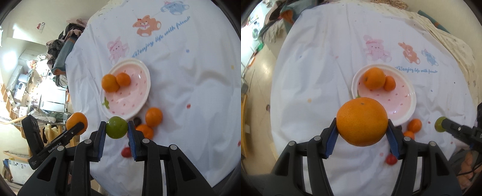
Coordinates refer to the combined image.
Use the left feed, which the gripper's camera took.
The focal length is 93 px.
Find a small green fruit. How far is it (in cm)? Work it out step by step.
Location: (116, 127)
Edge pixels: (117, 116), (117, 139)
Size in the image = 139 - 116 = 23 px
Physical size ≈ 3.1 cm
Depth = focal length · physical size / size in the image = 93 · 3.1 / 23 = 12.5 cm
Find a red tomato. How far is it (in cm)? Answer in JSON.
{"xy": [126, 152], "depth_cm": 20.6}
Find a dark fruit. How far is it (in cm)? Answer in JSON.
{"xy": [137, 120], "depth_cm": 22.8}
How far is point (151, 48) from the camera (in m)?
0.236
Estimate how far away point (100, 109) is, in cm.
34.1
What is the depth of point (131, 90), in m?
0.276
